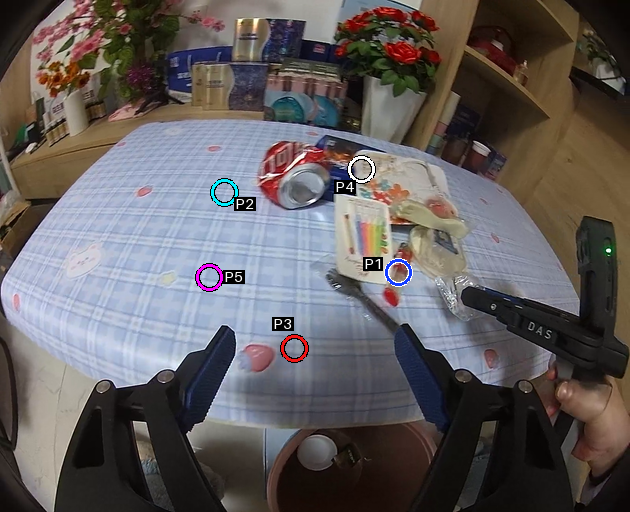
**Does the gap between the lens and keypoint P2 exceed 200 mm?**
yes

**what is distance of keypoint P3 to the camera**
190 mm.

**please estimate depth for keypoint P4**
I'd say 297 mm.

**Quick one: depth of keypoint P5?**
It's about 218 mm away.

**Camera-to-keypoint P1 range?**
Its depth is about 246 mm.

